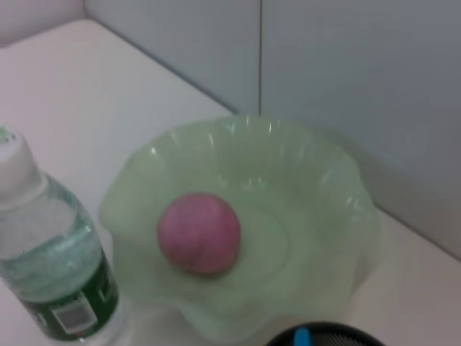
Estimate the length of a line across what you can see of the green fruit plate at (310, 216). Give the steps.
True size ≈ 19.8 cm
Edge pixels: (114, 256), (368, 193)
Size in pixels = √((368 − 114)² + (256 − 193)²) = 262 px
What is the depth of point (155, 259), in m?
0.342
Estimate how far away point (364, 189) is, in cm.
34.5
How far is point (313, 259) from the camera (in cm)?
36.2
